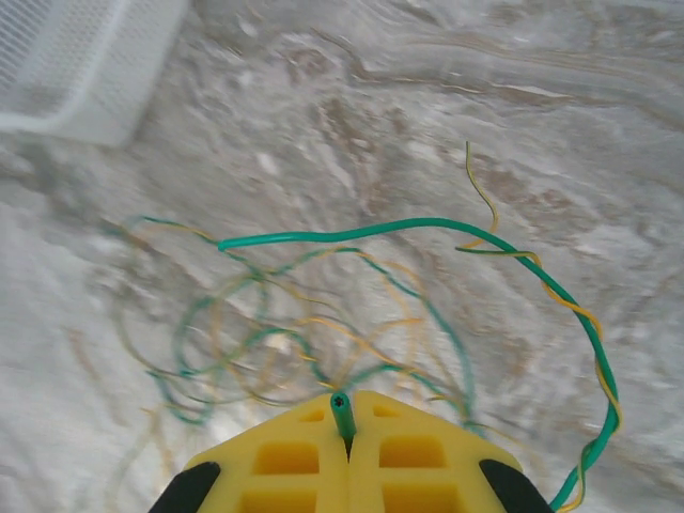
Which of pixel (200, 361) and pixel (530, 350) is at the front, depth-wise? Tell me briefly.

The closer one is pixel (530, 350).

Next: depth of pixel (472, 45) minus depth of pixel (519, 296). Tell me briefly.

Pixel (472, 45) is 7.1 cm farther back.

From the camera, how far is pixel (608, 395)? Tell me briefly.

Depth: 30.7 cm.

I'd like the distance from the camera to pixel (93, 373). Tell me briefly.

40.1 cm.

